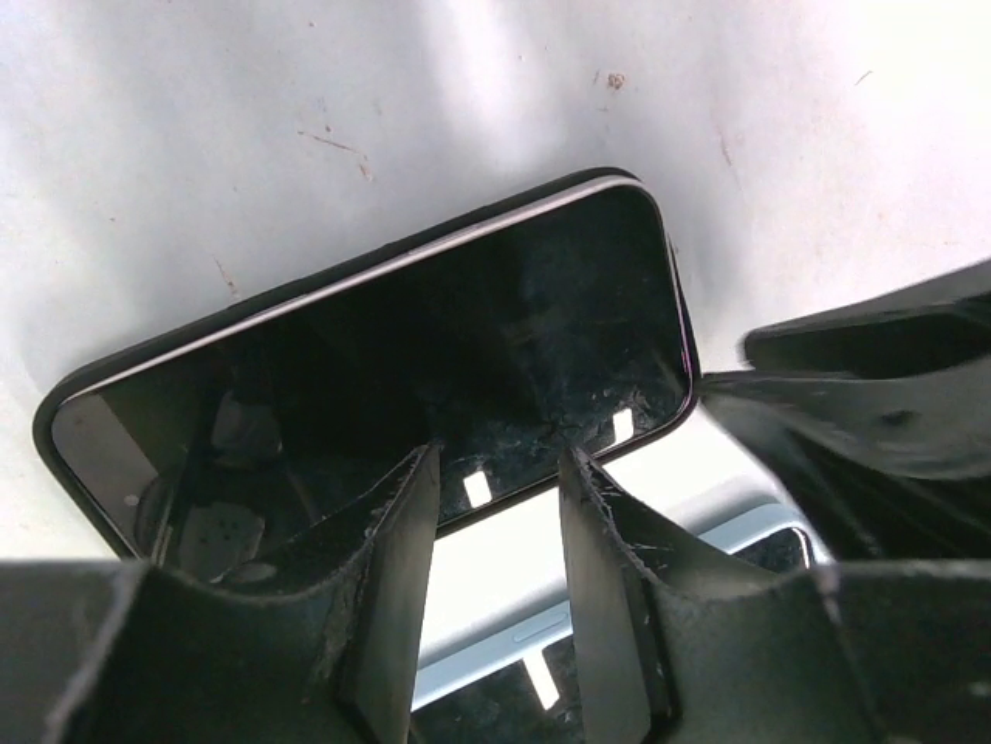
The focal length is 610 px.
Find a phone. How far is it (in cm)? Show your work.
Location: (507, 334)
Endpoints: (89, 515), (678, 287)
Span in pixels = sqrt((678 - 89)^2 + (515 - 287)^2) = 632 px
Actual span ≈ 15.1 cm
Distance from the camera = focal length * actual span / span in pixels = 610 * 15.1 / 632 = 14.6 cm
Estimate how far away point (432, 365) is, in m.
0.148
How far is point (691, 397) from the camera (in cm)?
16.9
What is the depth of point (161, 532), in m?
0.143
